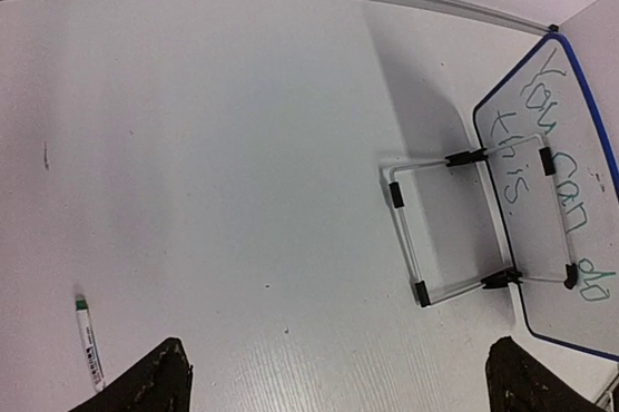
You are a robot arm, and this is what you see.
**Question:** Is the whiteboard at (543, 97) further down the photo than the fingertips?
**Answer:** no

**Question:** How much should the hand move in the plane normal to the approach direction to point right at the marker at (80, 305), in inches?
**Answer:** left 8.2 inches / down 4.5 inches

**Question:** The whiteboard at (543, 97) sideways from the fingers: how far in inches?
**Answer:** right 7.7 inches

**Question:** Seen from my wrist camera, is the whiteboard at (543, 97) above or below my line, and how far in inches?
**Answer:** up 0.3 inches

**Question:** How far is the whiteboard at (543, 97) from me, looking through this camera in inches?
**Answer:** around 13.0 inches

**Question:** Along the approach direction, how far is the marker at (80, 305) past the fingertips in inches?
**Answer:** around 4.2 inches

